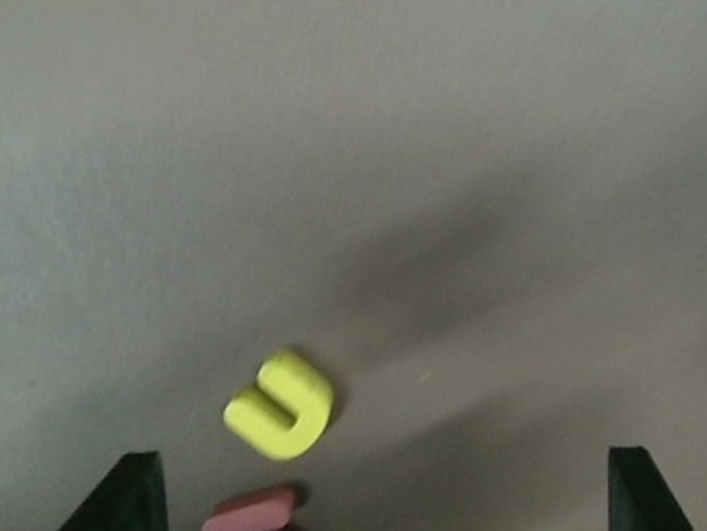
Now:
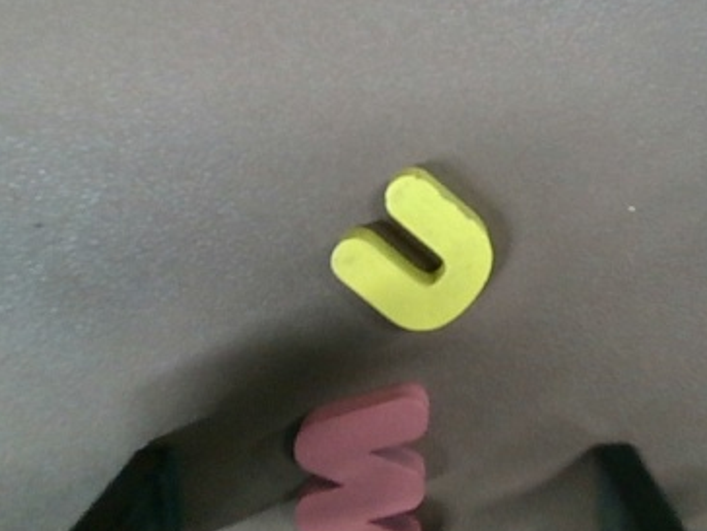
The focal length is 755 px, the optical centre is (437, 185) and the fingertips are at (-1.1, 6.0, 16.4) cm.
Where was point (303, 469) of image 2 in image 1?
out of view
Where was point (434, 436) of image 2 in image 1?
[295, 526]
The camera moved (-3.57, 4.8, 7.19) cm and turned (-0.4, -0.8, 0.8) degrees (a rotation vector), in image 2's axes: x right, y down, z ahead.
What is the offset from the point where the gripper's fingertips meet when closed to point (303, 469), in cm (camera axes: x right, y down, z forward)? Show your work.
Same point in image 1: out of view, so can't triangulate
Estimated depth ≈ 14.6 cm
Right of the camera = (x - centre x) · depth / focal length = (303 - 437) · 14.6 / 755 = -2.6 cm
Down from the camera = (y - centre y) · depth / focal length = (469 - 185) · 14.6 / 755 = 5.5 cm
Offset = (right, down, depth) - fingertips = (-2.6, 5.5, 14.6) - (-1.1, 6.0, 16.4) = (-1.5, -0.5, -1.8) cm
Between the fingers? yes
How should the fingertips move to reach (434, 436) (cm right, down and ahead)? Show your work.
Same point in image 1: (295, 526)
Lens distortion: small
With the camera's turn undone = (295, 526) rotated by (0.4, 0.8, -0.8) degrees = (311, 521)
Parallax in x = 311 - 434 = -123 px
Pixels from centre = 311 - 437 = -126 px
Depth = (focal length · move right - pixels from centre · move ahead) / parallax = (755 · (-3.57) - (-126) · 7.19) / (-123) = (-2695.35 - (-905.94)) / (-123) = -1789.41 / (-123) = 14.5 cm
Right of the camera = (x - centre x) · depth / focal length = (434 - 437) · 14.5 / 755 = -0.1 cm
Down from the camera = (y - centre y) · depth / focal length = (436 - 185) · 14.5 / 755 = 4.8 cm
Offset = (right, down, depth) - fingertips = (-0.1, 4.8, 14.5) - (-1.1, 6.0, 16.4) = (1.0, -1.2, -1.9) cm
Between the fingers? maybe
